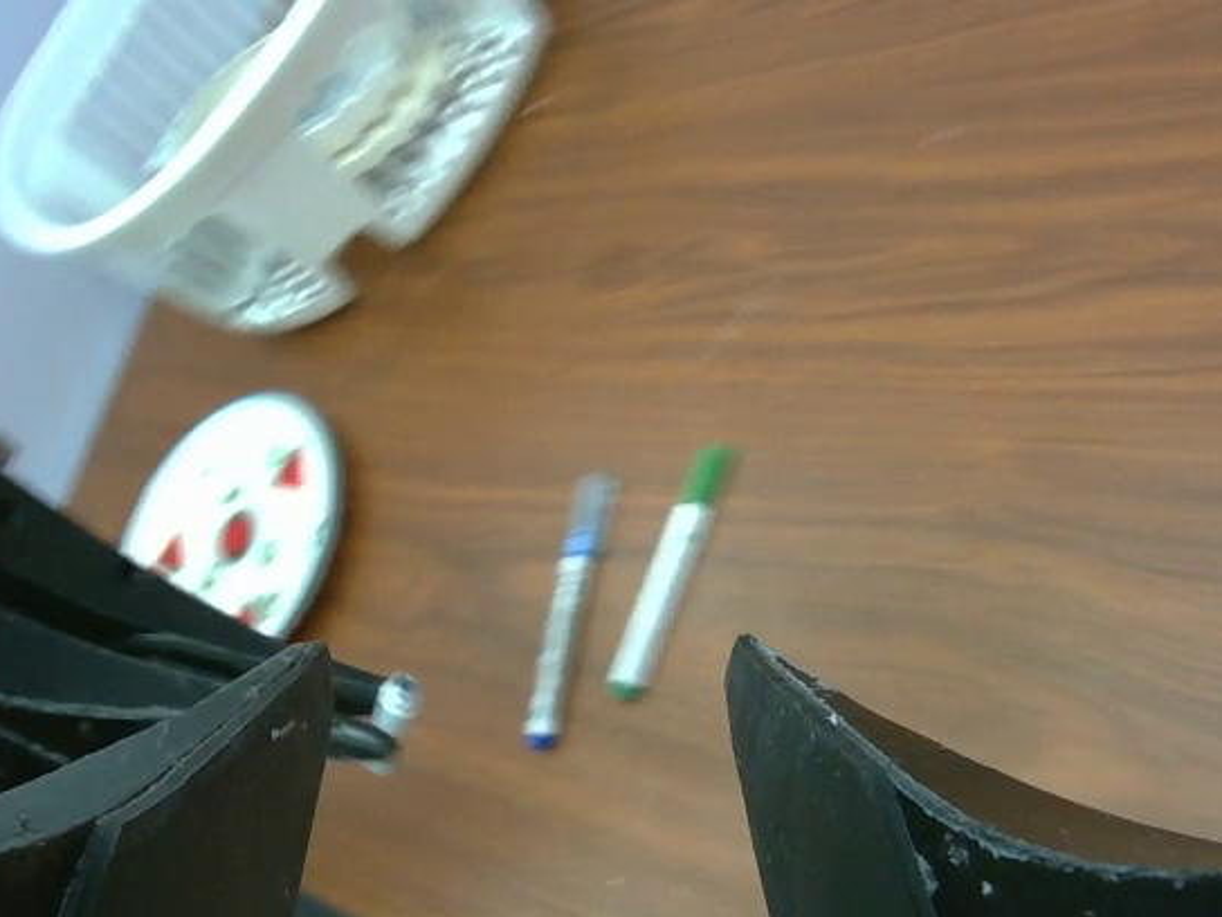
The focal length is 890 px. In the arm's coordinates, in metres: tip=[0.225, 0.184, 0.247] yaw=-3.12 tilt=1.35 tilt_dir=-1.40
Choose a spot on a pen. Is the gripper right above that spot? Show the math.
Pen: pixel (594, 495)
Spot straight below the gripper: (885, 814)
Gap right in the image ~ -0.110 m
Gap up in the image ~ 0.158 m
Image right, in the arm's axes = (cos(yaw), sin(yaw)) = (cos(-3.12), sin(-3.12)) = (-1.000, -0.022)
Image up, in the arm's axes = (-sin(yaw), cos(yaw)) = (0.022, -1.000)
Move = gap right * image right + gap up * image up = -0.110 * (-1.000, -0.022) + 0.158 * (0.022, -1.000) = (0.113, -0.156) m
Goal = tip + move = (0.225, 0.184) + (0.113, -0.156) = (0.338, 0.028) m
Length of the move = sqrt(0.113**2 + (-0.156)**2) = 0.193 m
Lined up (within 0.02 m)? 0.193 >= 0.02, so no
